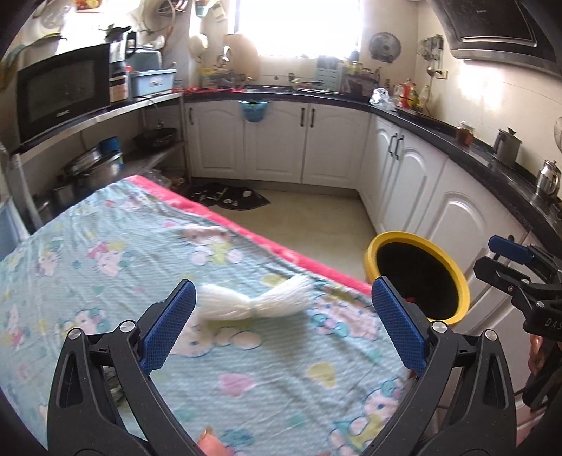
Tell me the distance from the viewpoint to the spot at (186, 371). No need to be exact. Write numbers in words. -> Eighteen centimetres.
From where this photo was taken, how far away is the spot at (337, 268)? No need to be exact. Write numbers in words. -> One hundred six centimetres.
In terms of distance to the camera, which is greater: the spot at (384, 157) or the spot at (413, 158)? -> The spot at (384, 157).
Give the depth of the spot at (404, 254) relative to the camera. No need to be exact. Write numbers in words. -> Forty-eight centimetres.
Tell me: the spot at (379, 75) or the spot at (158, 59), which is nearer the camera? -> The spot at (158, 59).
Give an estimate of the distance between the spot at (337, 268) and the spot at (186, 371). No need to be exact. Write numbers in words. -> Ninety-six centimetres.
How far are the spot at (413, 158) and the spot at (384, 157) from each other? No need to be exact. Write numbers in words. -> Thirty-two centimetres.
